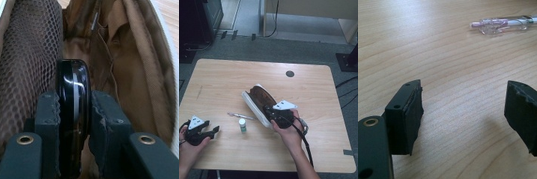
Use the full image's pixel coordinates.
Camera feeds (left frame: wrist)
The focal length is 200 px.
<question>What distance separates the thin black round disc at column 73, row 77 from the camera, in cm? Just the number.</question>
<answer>9.4</answer>
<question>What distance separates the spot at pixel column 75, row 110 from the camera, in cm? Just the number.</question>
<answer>9.0</answer>
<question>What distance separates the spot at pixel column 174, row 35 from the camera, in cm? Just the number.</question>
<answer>28.8</answer>
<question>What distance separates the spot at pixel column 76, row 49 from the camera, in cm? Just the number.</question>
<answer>24.2</answer>
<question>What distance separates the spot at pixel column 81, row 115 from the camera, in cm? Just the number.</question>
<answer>9.1</answer>
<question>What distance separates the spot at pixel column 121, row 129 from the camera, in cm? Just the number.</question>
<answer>7.7</answer>
